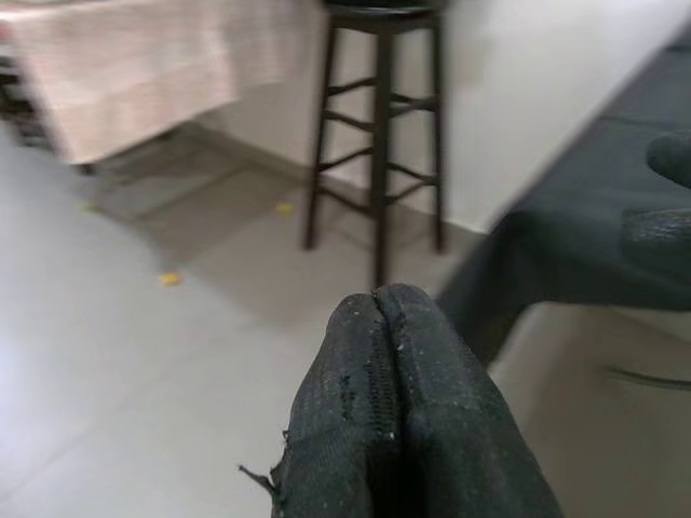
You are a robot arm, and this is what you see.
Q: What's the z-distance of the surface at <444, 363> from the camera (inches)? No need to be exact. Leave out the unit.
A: 3
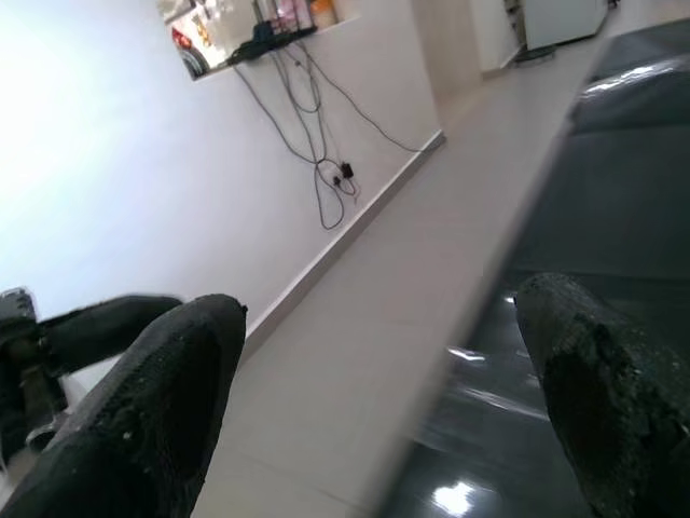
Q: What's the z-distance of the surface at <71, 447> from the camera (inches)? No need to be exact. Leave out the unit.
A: 2
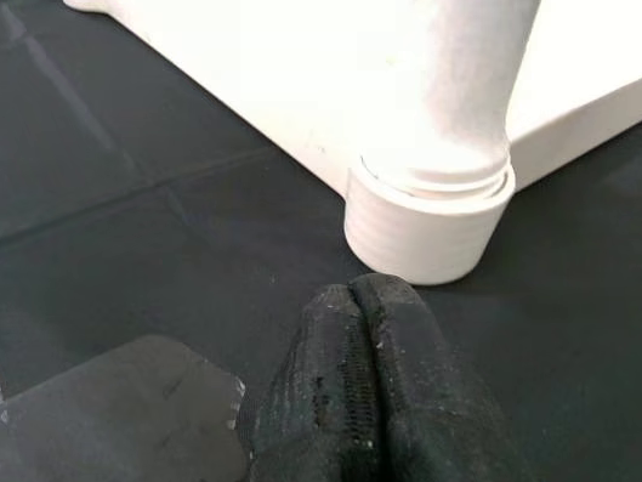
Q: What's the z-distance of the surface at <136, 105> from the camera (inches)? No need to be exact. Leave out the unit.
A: 10
